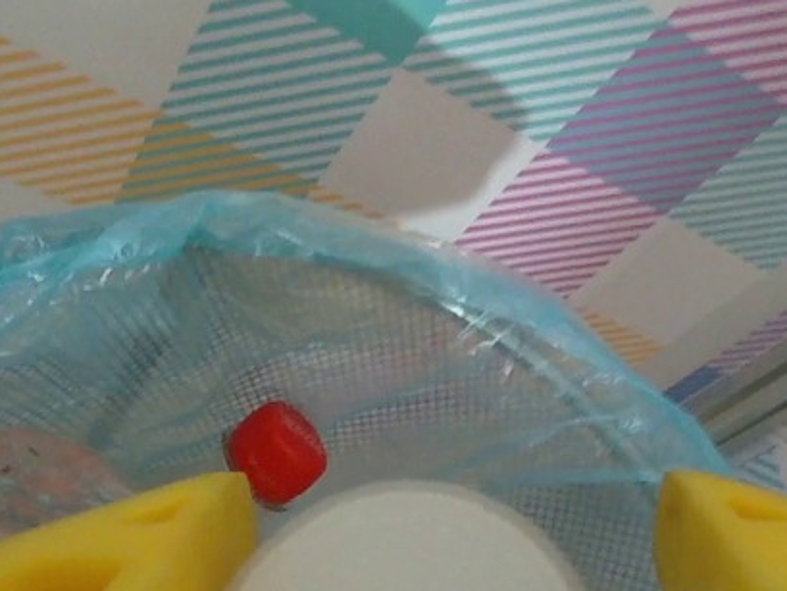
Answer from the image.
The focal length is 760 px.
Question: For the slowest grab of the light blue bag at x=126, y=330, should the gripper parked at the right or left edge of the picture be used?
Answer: right

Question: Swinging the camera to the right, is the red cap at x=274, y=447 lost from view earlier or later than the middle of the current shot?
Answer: earlier

